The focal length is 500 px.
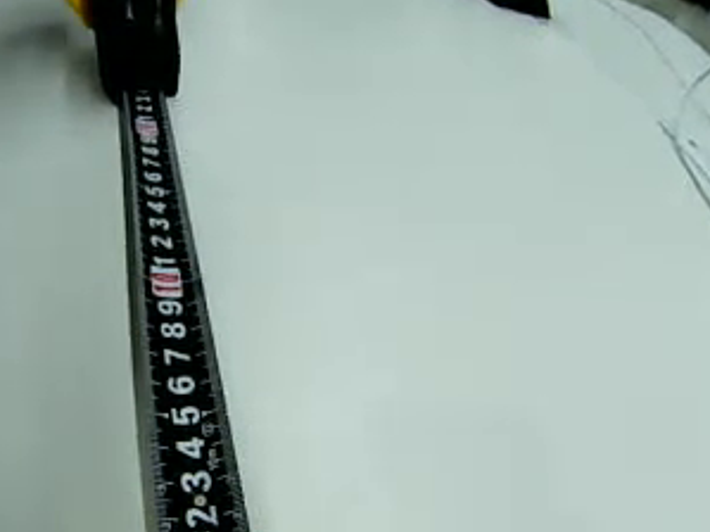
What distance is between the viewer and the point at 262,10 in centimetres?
34.0

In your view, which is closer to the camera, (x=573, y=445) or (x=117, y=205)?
(x=573, y=445)

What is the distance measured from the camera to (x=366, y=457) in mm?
143

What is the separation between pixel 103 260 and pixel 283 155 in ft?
0.32

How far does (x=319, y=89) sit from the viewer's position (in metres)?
0.27

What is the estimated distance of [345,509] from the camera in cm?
13.1

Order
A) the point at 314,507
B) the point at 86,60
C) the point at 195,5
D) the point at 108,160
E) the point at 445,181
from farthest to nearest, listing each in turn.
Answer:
1. the point at 195,5
2. the point at 86,60
3. the point at 445,181
4. the point at 108,160
5. the point at 314,507

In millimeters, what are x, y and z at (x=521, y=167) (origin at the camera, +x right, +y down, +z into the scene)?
(92, -53, 261)

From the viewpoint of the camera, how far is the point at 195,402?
5.16 inches

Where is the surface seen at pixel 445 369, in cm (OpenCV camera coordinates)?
(3.2, 3.4, 16.9)

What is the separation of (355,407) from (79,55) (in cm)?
27.7

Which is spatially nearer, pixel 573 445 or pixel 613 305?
pixel 573 445

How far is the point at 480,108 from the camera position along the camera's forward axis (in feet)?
0.96

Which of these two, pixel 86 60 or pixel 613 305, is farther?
pixel 86 60

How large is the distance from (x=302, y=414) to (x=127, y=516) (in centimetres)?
6.0

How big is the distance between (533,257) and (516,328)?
4.3cm

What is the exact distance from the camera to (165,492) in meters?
0.11

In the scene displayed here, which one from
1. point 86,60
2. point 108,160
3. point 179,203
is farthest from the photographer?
point 86,60

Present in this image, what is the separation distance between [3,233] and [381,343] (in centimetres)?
15.5

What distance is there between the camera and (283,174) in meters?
0.22

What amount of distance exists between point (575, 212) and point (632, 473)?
13.4cm

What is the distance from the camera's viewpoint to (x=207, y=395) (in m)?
0.13

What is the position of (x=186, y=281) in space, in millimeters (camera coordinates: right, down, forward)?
(-55, 5, 159)
